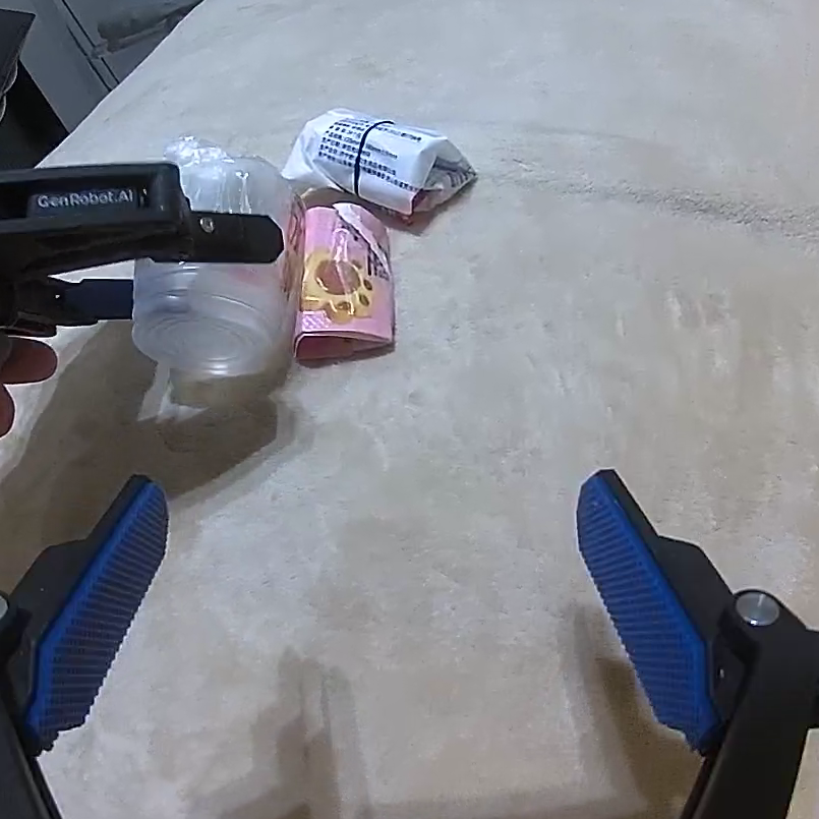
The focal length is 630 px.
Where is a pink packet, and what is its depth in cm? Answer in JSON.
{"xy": [349, 311], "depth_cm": 24.5}
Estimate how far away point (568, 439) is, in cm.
19.7
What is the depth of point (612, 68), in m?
0.307
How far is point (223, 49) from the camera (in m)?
0.515
